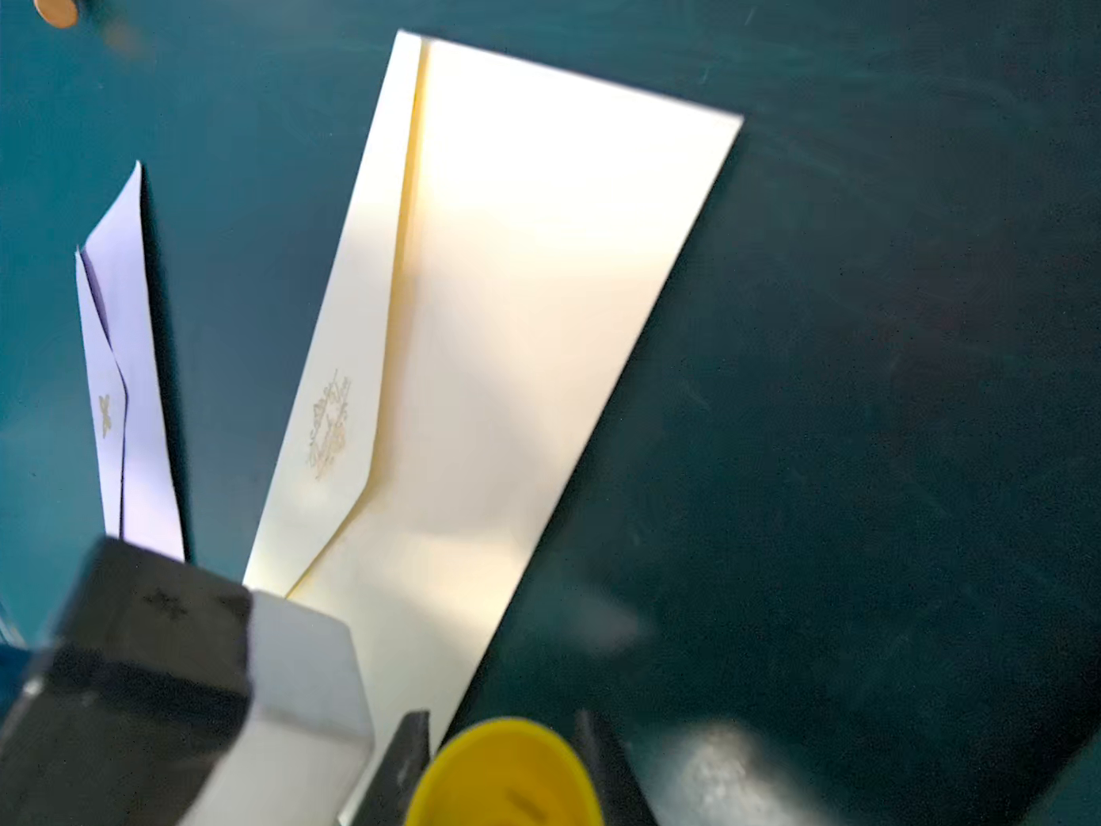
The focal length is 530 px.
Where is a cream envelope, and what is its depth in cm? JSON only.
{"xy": [535, 176], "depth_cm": 13.3}
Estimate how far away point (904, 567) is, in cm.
8.9
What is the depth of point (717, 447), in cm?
10.8
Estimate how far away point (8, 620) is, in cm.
51.7
